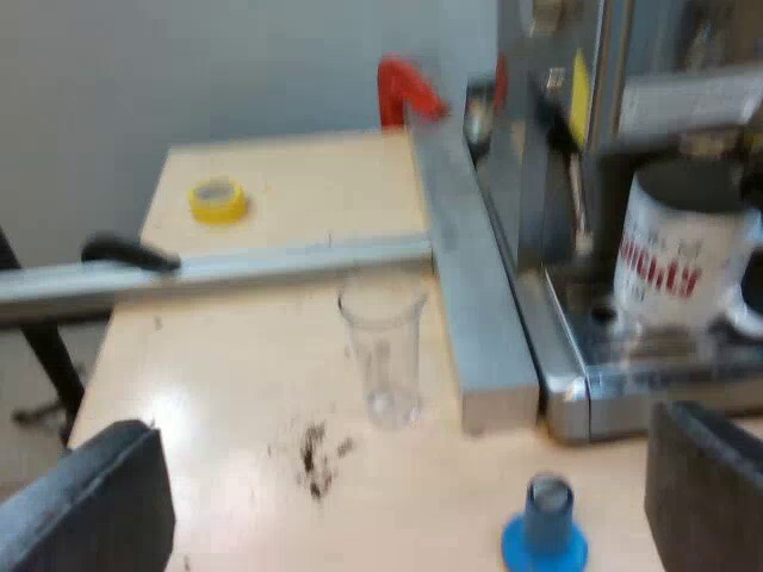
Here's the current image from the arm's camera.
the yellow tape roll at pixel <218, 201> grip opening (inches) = 2.2
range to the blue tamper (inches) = 15.8
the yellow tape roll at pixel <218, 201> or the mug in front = mug
